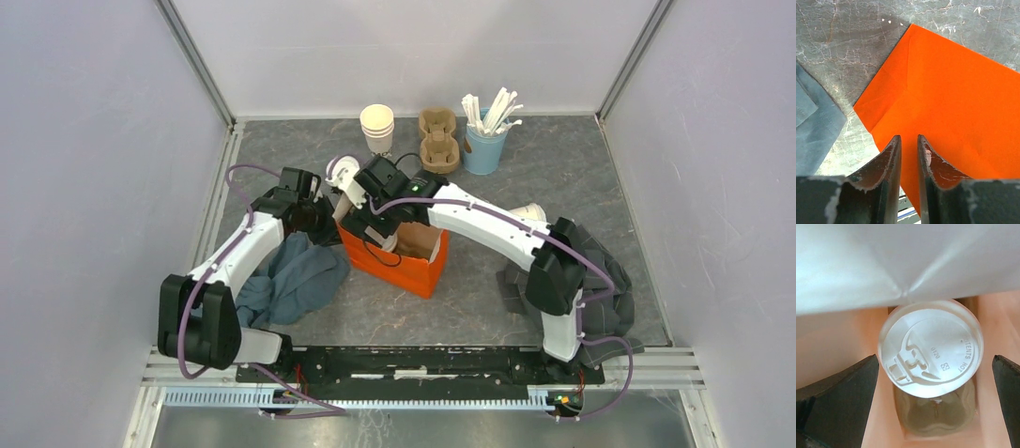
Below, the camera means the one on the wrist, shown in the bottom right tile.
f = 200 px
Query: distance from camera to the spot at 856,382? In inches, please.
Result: ~4.5 inches
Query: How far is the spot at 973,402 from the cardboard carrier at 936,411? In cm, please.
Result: ~5.4 centimeters
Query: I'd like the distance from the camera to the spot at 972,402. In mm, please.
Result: ~267 millimeters
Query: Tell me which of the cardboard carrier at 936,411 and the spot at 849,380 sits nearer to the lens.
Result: The spot at 849,380
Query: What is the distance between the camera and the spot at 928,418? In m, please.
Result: ~0.286 meters
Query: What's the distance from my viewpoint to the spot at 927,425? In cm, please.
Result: ~28.4 centimeters
